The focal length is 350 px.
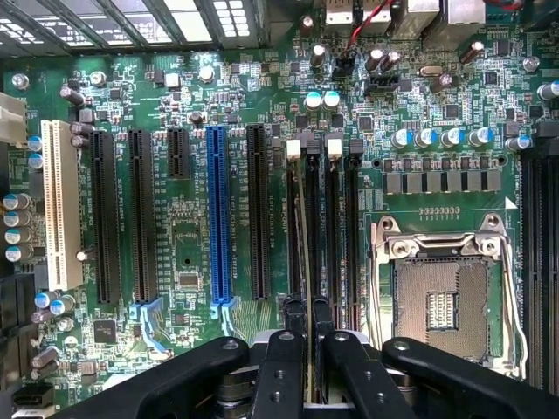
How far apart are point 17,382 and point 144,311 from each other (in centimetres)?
8.8

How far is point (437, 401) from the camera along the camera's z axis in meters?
0.092

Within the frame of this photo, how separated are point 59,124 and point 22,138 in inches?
1.20

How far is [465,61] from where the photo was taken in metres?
0.178

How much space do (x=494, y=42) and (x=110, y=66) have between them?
0.206m

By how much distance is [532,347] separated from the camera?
18.1 centimetres

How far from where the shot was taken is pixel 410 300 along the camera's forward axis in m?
0.183

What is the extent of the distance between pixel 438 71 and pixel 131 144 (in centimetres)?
16.4

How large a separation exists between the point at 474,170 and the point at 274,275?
118 millimetres

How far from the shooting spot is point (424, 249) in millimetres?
182

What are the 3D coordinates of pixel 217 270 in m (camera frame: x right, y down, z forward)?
(-0.032, 0.029, 0.176)

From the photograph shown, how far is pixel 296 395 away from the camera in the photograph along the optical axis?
3.03 inches

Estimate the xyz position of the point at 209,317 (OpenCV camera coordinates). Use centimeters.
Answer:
(-3.8, 5.7, 18.7)

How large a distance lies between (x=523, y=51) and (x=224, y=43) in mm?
158

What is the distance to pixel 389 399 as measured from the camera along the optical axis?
0.246 feet

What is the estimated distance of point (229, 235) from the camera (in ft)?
0.606

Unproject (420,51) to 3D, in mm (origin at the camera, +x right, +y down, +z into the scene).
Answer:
(75, -86, 181)

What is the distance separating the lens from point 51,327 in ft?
0.618
